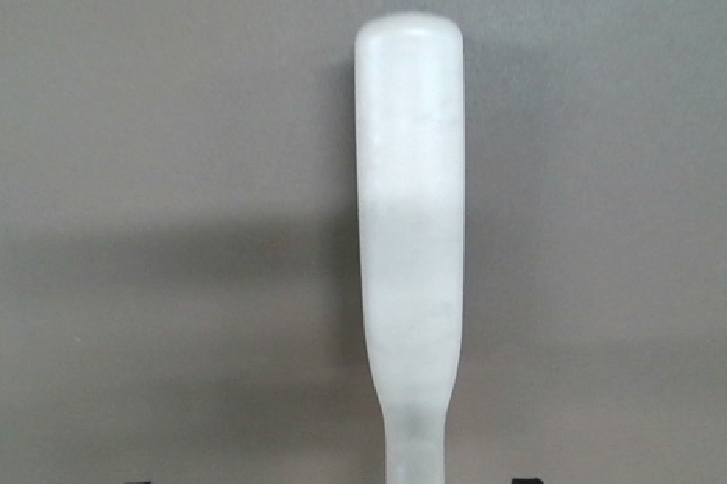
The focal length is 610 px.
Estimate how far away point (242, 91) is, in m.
0.26
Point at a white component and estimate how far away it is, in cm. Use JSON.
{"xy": [409, 55], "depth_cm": 20.4}
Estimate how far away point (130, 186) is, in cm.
27.5
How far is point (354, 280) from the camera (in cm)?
28.1
